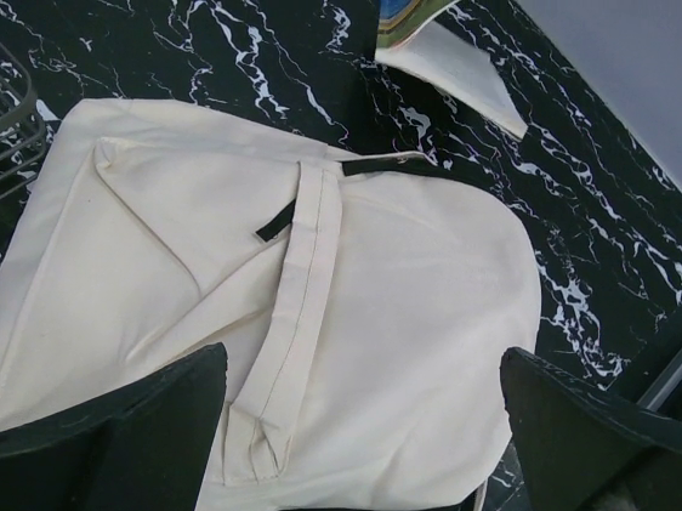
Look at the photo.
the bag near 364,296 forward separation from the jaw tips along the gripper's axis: 6 inches.
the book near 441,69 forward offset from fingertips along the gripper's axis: 13 inches.
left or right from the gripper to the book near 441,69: Right.
